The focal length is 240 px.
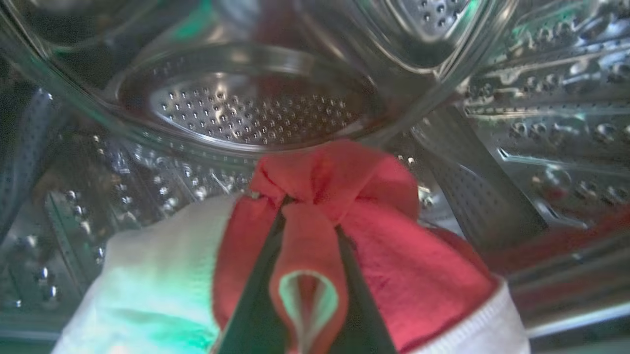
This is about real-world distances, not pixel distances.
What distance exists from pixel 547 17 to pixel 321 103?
240 mm

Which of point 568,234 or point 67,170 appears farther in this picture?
point 67,170

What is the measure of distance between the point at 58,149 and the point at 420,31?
38.0 centimetres

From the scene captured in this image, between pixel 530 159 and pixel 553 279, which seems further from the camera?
pixel 530 159

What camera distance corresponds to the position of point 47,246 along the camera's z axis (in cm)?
18.7

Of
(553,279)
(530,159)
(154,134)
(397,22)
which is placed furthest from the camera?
(154,134)

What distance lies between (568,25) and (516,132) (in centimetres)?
9.3

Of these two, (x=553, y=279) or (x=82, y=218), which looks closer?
(x=553, y=279)

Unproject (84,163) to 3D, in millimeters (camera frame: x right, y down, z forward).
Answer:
(-234, -8, 240)

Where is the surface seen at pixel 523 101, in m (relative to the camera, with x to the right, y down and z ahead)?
(0.197, -0.066, 0.217)

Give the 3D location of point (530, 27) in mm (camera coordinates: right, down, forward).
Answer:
(201, -134, 210)

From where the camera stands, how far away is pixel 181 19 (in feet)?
0.803

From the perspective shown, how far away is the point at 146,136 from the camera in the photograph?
0.325 meters

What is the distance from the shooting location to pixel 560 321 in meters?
0.100

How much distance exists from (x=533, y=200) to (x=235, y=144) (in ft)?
1.165

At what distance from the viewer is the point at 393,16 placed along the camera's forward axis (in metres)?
0.248

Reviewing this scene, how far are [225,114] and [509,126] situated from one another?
330 mm

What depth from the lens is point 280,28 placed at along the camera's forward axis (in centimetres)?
25.5

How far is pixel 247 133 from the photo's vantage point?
14.13 inches

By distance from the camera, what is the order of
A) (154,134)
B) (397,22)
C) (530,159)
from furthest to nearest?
(154,134) → (397,22) → (530,159)

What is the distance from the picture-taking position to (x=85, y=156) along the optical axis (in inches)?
9.62

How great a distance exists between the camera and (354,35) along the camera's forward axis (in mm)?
262

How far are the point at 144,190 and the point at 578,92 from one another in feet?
1.405
